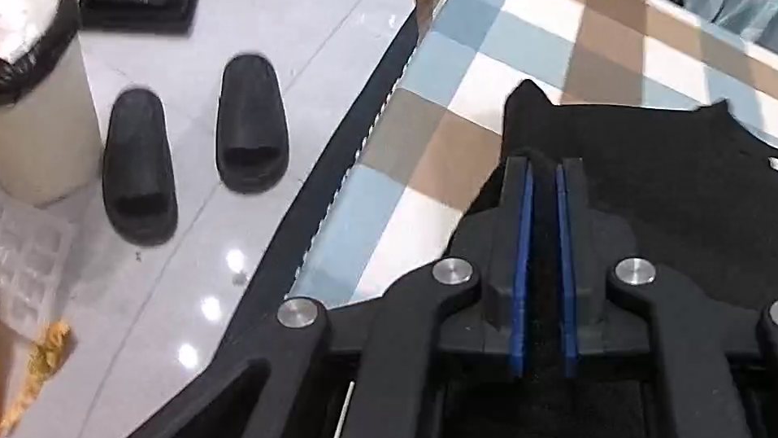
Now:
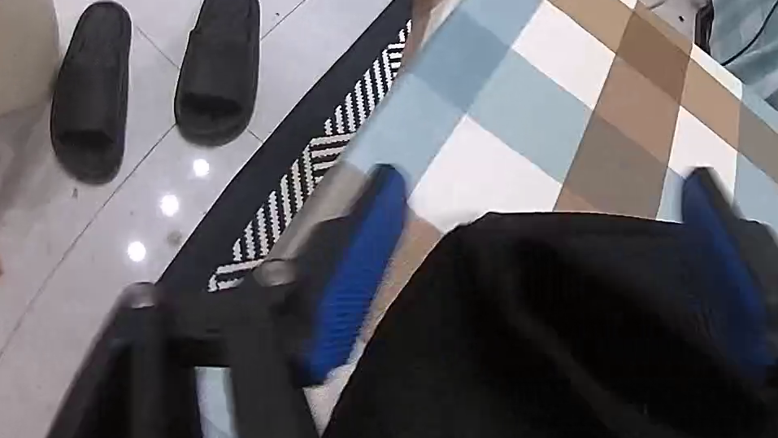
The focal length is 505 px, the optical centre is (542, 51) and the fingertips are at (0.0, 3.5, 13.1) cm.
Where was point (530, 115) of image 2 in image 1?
[526, 48]
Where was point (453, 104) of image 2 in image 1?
[467, 46]
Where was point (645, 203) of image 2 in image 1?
[630, 98]
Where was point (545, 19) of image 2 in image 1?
out of view
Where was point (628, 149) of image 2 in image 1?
[608, 65]
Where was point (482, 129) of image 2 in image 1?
[492, 60]
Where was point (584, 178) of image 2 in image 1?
[578, 86]
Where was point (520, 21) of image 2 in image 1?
out of view
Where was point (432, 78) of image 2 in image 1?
[447, 32]
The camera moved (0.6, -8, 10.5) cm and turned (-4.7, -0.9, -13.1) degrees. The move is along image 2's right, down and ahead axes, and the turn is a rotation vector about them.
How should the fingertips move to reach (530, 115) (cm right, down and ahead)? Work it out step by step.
In image 1: (526, 48)
Lens distortion: small
With the camera's turn undone = (526, 48) rotated by (4.7, 0.9, 13.1) degrees = (540, 4)
Disparity in y = 4 - 115 = -111 px
Pixels from centre = 4 - 51 = -47 px
Depth = (focal length * move down - pixels from centre * move ahead) / disparity = (505 * (-8) - (-47) * 10.5) / (-111) = (-4040 - (-493.5)) / (-111) = -3546.5 / (-111) = 32.0 cm
Right of the camera = (x - centre x) * depth / focal length = (530 - 542) * 32.0 / 505 = -0.8 cm
Down from the camera = (y - centre y) * depth / focal length = (115 - 51) * 32.0 / 505 = 4.1 cm
From the fingertips = (right, down, depth) - fingertips = (-0.8, 4.1, 32.0) - (0.0, 3.5, 13.1) = (-0.8, 0.6, 18.9) cm
Between the fingers? no
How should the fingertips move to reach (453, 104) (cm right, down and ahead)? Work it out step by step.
In image 1: (467, 46)
Lens distortion: small
With the camera's turn undone = (467, 46) rotated by (4.7, 0.9, 13.1) degrees = (482, -11)
Disparity in y = -11 - 104 = -115 px
Pixels from centre = -11 - 51 = -62 px
Depth = (focal length * move down - pixels from centre * move ahead) / disparity = (505 * (-8) - (-62) * 10.5) / (-115) = (-4040 - (-651)) / (-115) = -3389 / (-115) = 29.5 cm
Right of the camera = (x - centre x) * depth / focal length = (453 - 542) * 29.5 / 505 = -5.2 cm
Down from the camera = (y - centre y) * depth / focal length = (104 - 51) * 29.5 / 505 = 3.1 cm
From the fingertips = (right, down, depth) - fingertips = (-5.2, 3.1, 29.5) - (0.0, 3.5, 13.1) = (-5.2, -0.4, 16.4) cm
Between the fingers? no
